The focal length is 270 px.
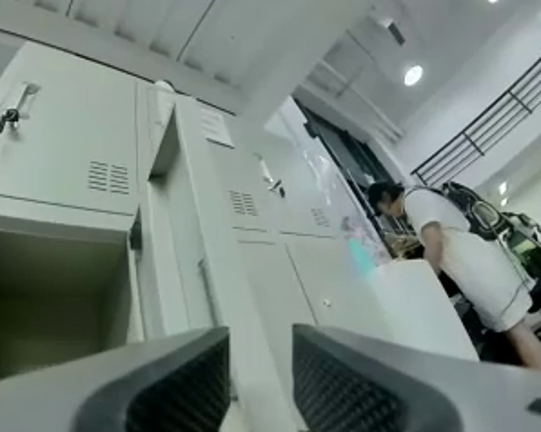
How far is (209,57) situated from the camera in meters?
1.626

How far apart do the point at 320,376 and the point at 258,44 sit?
6.400 ft

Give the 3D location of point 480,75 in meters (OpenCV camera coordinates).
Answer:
(3.084, -1.995, 3.140)

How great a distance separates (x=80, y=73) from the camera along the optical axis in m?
0.485

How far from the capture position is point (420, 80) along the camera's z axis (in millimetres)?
3527

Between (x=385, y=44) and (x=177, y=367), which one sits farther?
(x=385, y=44)

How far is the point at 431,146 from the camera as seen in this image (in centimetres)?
378.9

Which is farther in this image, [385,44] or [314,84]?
[314,84]

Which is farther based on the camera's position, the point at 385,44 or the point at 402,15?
the point at 385,44

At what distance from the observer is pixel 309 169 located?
96.3cm

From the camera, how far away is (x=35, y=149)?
13.27 inches

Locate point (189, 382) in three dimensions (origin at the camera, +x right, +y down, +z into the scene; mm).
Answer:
(-27, 57, 84)

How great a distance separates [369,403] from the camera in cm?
6.7

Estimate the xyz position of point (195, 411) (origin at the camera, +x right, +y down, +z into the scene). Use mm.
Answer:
(-27, 72, 88)

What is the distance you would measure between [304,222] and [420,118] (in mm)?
4187

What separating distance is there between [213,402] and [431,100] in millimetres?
4803

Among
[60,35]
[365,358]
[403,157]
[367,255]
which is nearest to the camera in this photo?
[365,358]

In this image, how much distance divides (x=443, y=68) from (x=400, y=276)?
4.124 metres

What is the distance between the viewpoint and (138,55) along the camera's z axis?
1384 mm

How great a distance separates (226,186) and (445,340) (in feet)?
2.762

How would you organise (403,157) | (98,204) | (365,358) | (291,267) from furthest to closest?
1. (403,157)
2. (291,267)
3. (98,204)
4. (365,358)

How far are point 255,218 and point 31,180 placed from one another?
0.425 m

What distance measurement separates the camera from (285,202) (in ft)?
2.393
